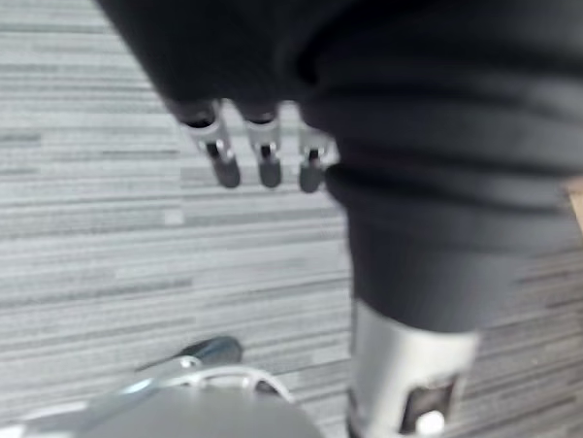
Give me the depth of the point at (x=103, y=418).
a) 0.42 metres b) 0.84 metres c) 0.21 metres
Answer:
c
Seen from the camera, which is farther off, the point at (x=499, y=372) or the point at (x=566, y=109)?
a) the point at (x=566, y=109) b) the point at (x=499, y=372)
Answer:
b
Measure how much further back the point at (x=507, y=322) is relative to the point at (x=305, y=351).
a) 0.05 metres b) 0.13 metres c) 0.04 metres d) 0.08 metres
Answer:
b
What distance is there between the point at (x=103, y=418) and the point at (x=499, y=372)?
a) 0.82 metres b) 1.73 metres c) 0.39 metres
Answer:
a
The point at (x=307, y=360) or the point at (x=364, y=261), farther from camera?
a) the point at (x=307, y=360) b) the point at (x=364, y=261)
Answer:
a
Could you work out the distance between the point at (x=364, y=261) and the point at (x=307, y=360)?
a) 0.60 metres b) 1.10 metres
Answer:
a
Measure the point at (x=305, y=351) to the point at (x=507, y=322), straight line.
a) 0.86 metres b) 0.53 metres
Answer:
b
